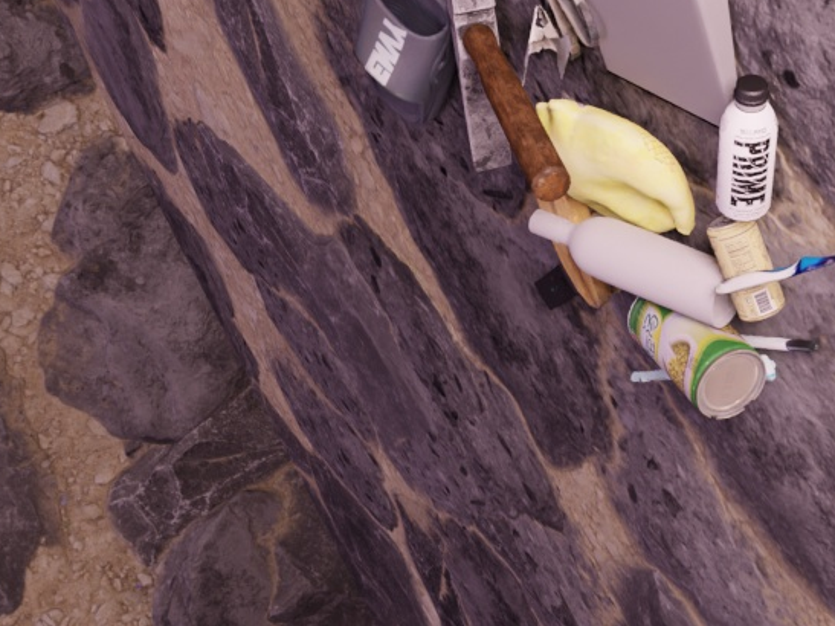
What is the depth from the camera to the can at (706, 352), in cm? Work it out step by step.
Opposite edges: (627, 322), (768, 376)
Actual span across the view ≈ 12.5 cm
Apparent span = √((768 − 627)² + (376 − 322)²) = 151 px
Focal length ≈ 1400 px
Depth = focal length × actual span ÷ apparent span = 1400 × 12.5 ÷ 151 = 115.9 cm
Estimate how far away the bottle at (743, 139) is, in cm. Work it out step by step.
Opposite edges: (751, 74), (741, 222)
Actual span across the view ≈ 10.6 cm
Apparent span = √((751 − 741)² + (222 − 74)²) = 148 px
Depth = focal length × actual span ÷ apparent span = 1400 × 10.6 ÷ 148 = 100.3 cm
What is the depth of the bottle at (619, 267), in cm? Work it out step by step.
Opposite edges: (529, 228), (735, 312)
Actual span across the view ≈ 18.4 cm
Apparent span = √((735 − 529)² + (312 − 228)²) = 222 px
Depth = focal length × actual span ÷ apparent span = 1400 × 18.4 ÷ 222 = 116.0 cm
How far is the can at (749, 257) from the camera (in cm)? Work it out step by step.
Opposite edges: (723, 216), (761, 321)
Actual span across the view ≈ 8.5 cm
Apparent span = √((761 − 723)² + (321 − 216)²) = 112 px
Depth = focal length × actual span ÷ apparent span = 1400 × 8.5 ÷ 112 = 106.2 cm
